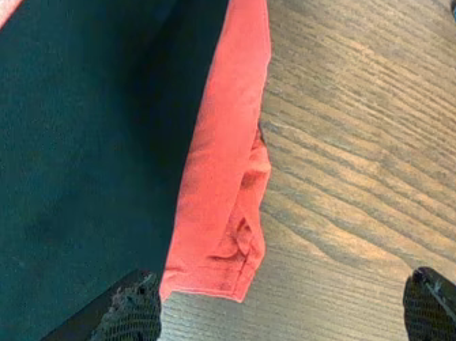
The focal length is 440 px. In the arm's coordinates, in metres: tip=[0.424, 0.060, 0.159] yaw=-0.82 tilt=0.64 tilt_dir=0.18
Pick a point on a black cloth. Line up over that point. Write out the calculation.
Black cloth: at (12, 182)
Going straight down, the gripper lands at: (176, 216)
Offset right in the picture ~ -0.074 m
Offset up in the picture ~ 0.019 m
Picture right, in the arm's axes = (cos(yaw), sin(yaw)) = (cos(-0.82), sin(-0.82)) = (0.682, -0.731)
Picture up, in the arm's axes = (-sin(yaw), cos(yaw)) = (0.731, 0.682)
Move = offset right * picture right + offset up * picture up = -0.074 * (0.682, -0.731) + 0.019 * (0.731, 0.682) = (-0.037, 0.067) m
Goal = tip + move = (0.424, 0.060) + (-0.037, 0.067) = (0.387, 0.127) m
Length of the move = sqrt((-0.037)**2 + 0.067**2) = 0.077 m
Lined up before moving (within 0.02 m)? 0.077 >= 0.02, so no
